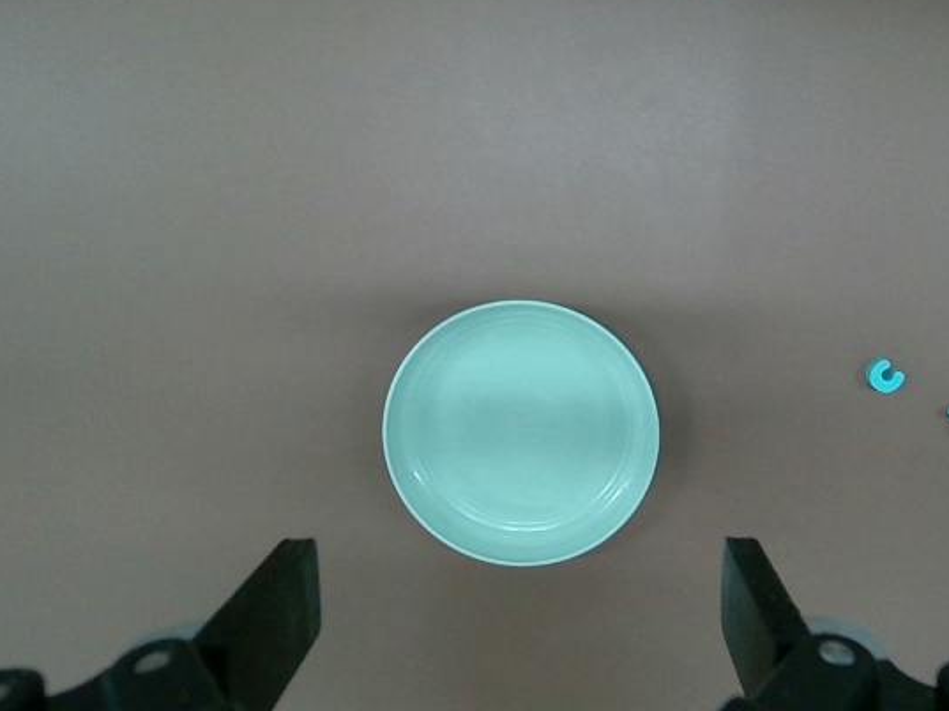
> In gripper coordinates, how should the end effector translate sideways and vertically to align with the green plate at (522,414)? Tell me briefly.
It's 0.9 inches to the left and 2.3 inches down.
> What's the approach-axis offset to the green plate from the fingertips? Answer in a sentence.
Along the tool axis, the green plate sits beyond the tool tip by 13.5 inches.
